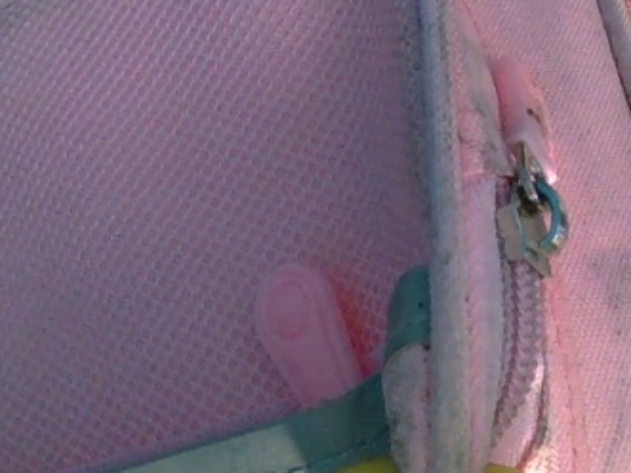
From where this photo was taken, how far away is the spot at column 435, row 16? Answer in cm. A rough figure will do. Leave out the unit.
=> 10
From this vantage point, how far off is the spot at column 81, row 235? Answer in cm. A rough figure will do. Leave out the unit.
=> 13
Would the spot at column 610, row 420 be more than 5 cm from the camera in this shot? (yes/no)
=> Yes
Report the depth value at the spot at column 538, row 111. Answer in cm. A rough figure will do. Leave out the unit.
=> 11
